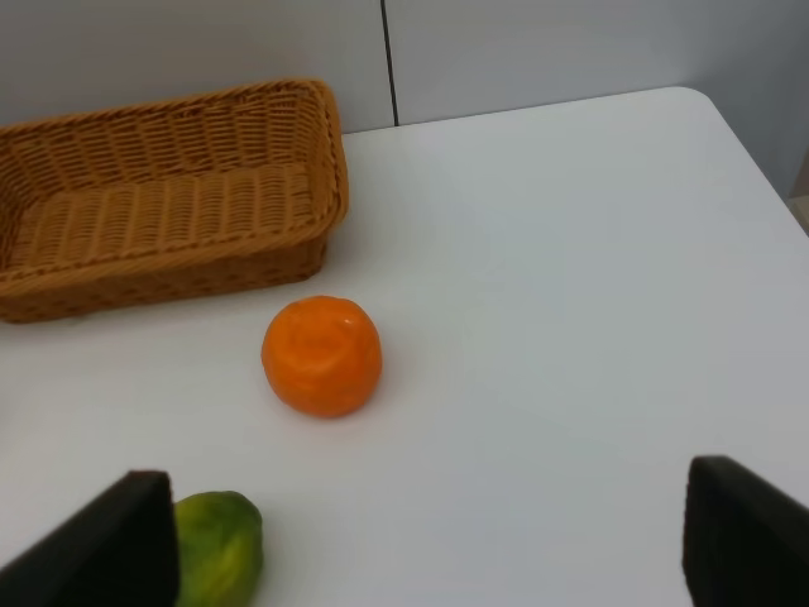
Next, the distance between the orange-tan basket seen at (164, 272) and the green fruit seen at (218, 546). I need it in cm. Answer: 21.3 centimeters
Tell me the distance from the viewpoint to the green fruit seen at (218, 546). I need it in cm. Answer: 36.3 centimeters
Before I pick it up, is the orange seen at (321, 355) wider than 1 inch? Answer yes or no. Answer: yes
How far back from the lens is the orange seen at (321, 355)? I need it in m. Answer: 0.443 meters
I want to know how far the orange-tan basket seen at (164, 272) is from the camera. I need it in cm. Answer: 51.0 centimeters
